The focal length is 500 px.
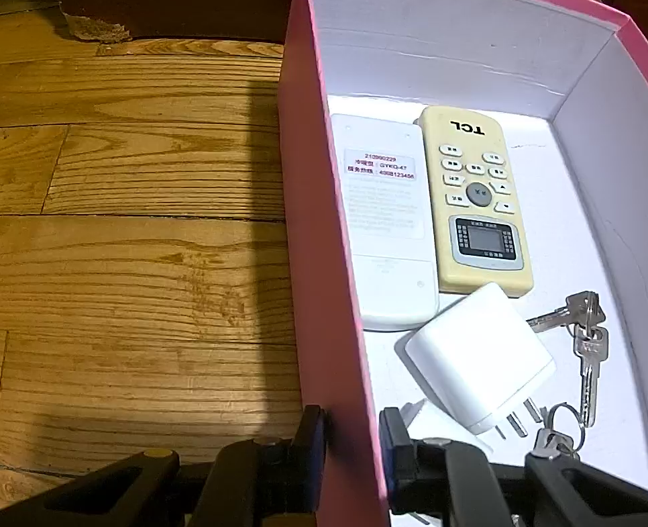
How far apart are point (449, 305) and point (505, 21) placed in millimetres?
166

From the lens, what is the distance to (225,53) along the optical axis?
31.9cm

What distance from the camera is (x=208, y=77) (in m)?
0.307

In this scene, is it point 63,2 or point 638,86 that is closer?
point 638,86

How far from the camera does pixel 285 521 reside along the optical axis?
197 mm

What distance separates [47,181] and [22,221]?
28 millimetres

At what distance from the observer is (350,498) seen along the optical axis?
123 mm

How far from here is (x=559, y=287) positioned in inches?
10.50

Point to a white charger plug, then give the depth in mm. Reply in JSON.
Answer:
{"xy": [480, 358], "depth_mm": 210}

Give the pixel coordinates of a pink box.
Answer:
(316, 264)

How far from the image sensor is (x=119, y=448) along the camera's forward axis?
0.202 metres

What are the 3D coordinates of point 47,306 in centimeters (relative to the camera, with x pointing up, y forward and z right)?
(-1.9, 22.6, -14.0)

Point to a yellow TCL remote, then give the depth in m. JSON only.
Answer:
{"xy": [480, 197], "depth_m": 0.264}

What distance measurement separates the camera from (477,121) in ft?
0.958

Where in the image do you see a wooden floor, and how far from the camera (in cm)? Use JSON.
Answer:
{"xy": [41, 264], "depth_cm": 23.5}

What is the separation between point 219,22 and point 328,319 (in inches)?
9.95

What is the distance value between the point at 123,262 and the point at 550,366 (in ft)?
0.705

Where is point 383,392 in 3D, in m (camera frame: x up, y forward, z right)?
(-0.059, 0.227, 0.027)

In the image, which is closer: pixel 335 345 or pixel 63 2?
pixel 335 345

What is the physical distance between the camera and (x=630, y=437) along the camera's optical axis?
23.2 centimetres

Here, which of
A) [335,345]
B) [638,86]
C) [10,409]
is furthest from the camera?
[638,86]
